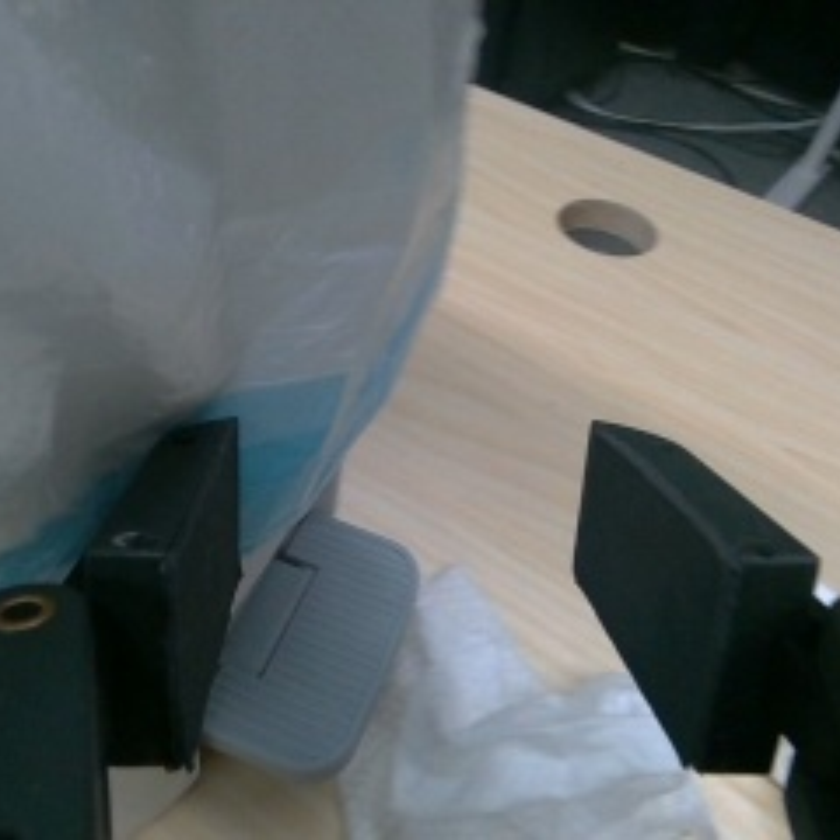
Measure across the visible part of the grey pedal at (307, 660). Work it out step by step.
Physical size ≈ 6.8 cm
Edges: (269, 769), (356, 525)
Size in the image = √((356 − 269)² + (769 − 525)²) = 259 px
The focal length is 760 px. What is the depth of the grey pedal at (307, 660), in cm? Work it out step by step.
Depth = focal length × physical size / size in the image = 760 × 6.8 / 259 = 20.0 cm
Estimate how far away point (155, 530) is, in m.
0.072
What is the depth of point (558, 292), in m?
0.342
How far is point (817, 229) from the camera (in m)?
0.392
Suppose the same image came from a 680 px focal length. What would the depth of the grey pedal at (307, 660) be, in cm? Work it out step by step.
Depth = focal length × physical size / size in the image = 680 × 6.8 / 259 = 17.9 cm
